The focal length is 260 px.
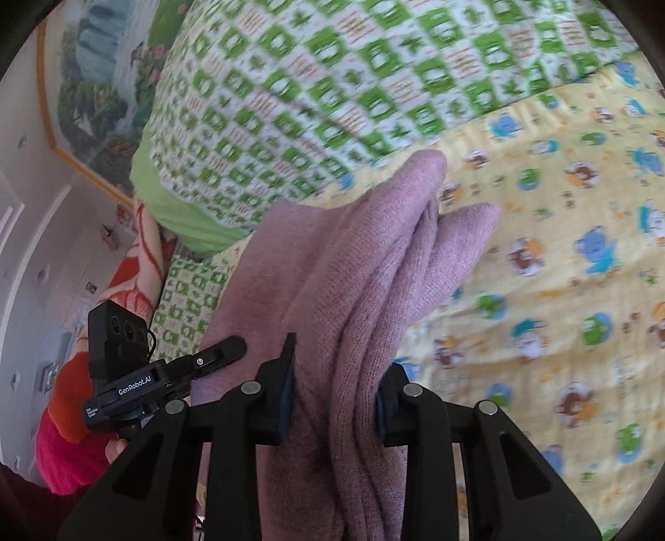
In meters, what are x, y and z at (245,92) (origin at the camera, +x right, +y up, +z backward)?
(-0.115, 0.246, -0.266)

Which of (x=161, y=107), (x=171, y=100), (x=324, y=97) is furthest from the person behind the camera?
(x=161, y=107)

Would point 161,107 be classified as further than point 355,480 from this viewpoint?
Yes

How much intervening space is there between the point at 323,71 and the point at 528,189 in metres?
0.249

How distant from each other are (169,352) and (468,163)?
0.781 m

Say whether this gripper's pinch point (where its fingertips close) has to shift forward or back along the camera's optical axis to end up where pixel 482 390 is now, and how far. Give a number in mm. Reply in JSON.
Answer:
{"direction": "forward", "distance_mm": 28}

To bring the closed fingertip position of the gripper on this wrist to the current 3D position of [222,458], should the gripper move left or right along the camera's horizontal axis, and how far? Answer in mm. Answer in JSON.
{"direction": "left", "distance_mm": 28}

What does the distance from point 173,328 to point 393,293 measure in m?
0.707

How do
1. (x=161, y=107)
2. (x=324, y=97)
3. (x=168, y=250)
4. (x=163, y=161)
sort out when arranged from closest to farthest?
1. (x=324, y=97)
2. (x=161, y=107)
3. (x=163, y=161)
4. (x=168, y=250)

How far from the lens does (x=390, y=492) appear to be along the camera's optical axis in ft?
0.236

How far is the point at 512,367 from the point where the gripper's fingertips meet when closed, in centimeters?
13.8

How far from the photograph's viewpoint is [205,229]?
62.8 centimetres

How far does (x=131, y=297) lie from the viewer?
0.583 metres

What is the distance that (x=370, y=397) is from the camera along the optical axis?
0.085 meters

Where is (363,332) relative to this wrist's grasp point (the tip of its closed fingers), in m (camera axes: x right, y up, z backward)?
(0.011, 0.016, 0.039)

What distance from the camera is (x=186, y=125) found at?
12.92 inches

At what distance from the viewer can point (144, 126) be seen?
2.098ft

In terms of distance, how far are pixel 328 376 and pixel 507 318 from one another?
156 millimetres

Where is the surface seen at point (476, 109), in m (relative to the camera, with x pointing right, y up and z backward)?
(0.171, 0.195, -0.218)

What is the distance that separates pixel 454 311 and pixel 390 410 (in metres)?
0.159

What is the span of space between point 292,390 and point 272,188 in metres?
0.426

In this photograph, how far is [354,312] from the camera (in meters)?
0.094

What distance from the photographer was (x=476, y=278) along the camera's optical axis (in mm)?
193

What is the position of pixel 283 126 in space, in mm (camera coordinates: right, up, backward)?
(-65, 207, -309)

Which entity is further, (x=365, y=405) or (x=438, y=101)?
(x=438, y=101)

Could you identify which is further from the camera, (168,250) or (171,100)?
(168,250)

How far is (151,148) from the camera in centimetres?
43.7
